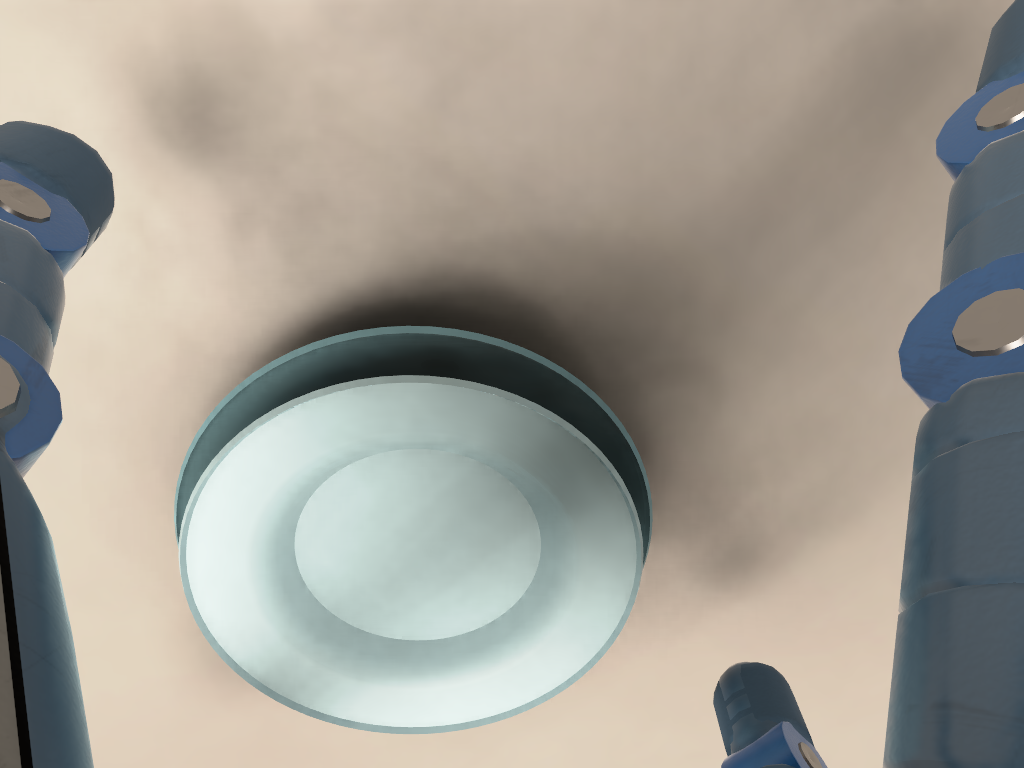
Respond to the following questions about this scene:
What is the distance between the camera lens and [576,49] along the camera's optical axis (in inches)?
5.41

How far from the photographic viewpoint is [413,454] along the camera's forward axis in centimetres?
15.0

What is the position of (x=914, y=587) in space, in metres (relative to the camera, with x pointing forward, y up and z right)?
(0.054, -0.015, 0.031)

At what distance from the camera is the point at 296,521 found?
15.6 centimetres

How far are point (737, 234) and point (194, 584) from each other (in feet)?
0.462

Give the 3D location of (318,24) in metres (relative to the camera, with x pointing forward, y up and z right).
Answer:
(0.132, 0.068, -0.036)

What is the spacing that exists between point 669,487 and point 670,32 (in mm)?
109

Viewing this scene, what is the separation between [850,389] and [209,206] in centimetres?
15.6

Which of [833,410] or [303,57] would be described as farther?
[833,410]

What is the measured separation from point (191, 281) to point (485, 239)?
65 millimetres

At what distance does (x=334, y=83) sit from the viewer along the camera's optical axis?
137 mm

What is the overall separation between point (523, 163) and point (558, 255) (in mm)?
21

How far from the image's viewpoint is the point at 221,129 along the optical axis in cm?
14.0

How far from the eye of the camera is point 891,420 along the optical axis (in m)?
0.182

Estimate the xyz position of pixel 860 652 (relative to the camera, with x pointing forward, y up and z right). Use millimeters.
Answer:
(222, -85, 110)

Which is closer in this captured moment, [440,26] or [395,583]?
[440,26]

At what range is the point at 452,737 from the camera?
0.227m

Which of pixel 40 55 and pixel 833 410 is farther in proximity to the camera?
pixel 833 410

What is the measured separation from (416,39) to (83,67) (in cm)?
6.3

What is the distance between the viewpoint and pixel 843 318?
168 mm

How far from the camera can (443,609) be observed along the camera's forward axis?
171mm
